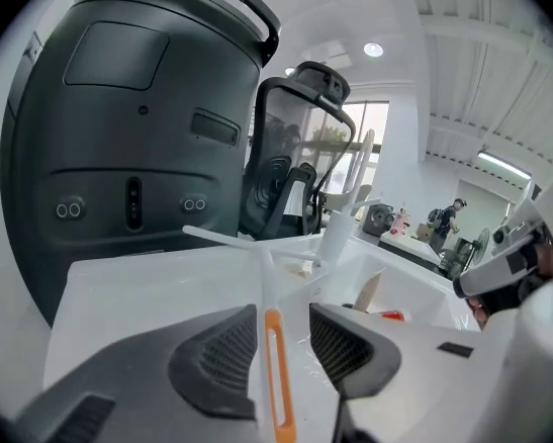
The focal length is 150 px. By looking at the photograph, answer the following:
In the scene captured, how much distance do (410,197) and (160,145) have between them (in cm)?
482.9

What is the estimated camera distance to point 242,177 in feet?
1.330

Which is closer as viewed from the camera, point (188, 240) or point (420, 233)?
point (188, 240)

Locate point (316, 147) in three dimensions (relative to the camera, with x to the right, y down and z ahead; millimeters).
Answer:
(181, -341, 649)

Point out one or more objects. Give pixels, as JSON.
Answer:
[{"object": "orange grip", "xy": [277, 379]}, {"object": "big dark bin", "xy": [131, 125]}]

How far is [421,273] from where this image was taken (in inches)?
13.29

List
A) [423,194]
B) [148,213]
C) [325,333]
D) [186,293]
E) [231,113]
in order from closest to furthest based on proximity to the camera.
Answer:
[325,333]
[186,293]
[148,213]
[231,113]
[423,194]

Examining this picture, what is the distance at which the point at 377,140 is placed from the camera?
3.787m

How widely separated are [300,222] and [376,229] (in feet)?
11.917

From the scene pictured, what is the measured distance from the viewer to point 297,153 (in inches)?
25.19

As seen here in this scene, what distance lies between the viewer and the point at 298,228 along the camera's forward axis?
726 mm

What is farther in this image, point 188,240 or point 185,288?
point 188,240

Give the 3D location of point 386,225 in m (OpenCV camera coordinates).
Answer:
(2.689, 0.056, 3.234)

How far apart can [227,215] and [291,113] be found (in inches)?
18.58

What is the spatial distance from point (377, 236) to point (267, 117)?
3.928 meters

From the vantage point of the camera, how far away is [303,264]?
28.5 cm

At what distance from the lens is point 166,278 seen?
14.8 cm

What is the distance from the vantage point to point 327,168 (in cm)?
73.1
